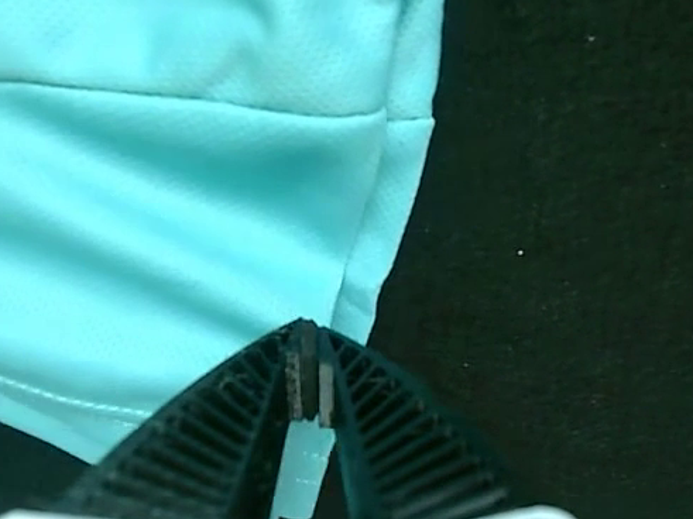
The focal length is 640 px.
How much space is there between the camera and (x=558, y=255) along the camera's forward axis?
0.512 ft

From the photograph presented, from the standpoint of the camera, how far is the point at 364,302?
141mm

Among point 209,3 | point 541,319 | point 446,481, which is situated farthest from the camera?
point 541,319

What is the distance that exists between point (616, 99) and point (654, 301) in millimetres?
52

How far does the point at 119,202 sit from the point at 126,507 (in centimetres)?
7.1

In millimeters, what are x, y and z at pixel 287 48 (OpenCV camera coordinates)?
(-11, -40, 121)

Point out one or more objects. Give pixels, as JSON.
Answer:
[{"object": "turquoise shorts", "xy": [301, 473]}]

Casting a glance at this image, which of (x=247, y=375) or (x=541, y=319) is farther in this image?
(x=541, y=319)

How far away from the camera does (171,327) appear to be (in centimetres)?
14.4

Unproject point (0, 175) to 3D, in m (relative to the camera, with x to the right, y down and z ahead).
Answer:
(-0.072, -0.018, 0.132)

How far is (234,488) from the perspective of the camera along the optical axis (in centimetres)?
8.8

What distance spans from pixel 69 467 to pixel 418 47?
14.8 cm

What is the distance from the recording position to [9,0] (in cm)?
12.3

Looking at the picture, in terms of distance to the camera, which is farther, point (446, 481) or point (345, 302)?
point (345, 302)

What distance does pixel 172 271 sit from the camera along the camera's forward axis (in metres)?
0.139

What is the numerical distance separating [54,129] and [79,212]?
0.018 m

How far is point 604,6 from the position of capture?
13.5cm

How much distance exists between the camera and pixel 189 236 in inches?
5.42
